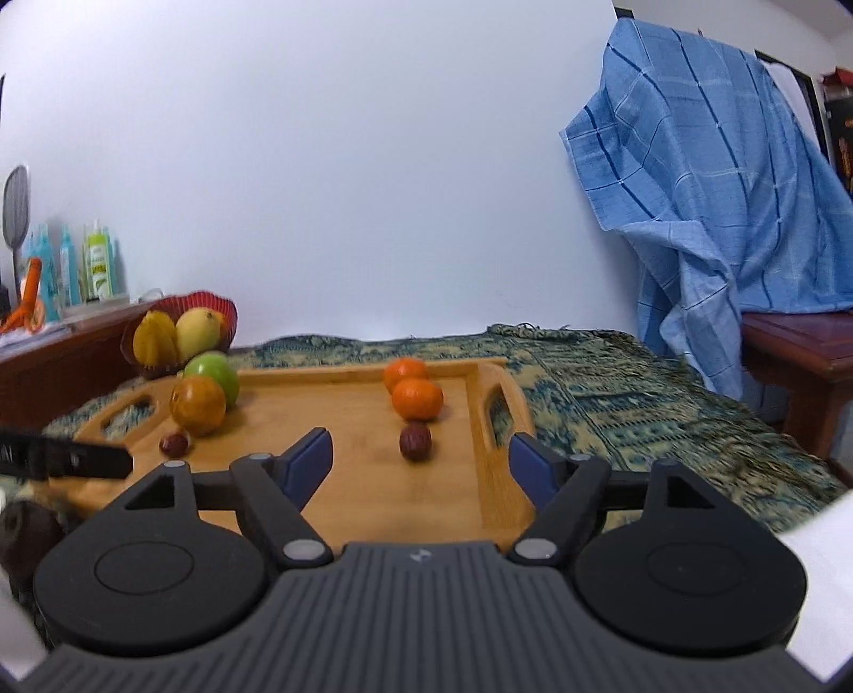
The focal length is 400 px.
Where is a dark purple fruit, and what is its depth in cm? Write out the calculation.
Pixel: (416, 438)
Edge pixels: (415, 422), (415, 461)
Size in the image = 461 - 422 = 39 px
Physical size ~ 2.7 cm
Distance from the camera = focal length * physical size / size in the image = 400 * 2.7 / 39 = 27.7 cm
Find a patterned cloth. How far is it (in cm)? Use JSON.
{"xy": [694, 160], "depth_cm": 52.2}
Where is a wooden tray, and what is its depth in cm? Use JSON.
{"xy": [463, 494], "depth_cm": 21.9}
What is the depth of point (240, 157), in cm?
71.5
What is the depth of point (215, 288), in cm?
78.2
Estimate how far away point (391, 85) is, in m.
0.667
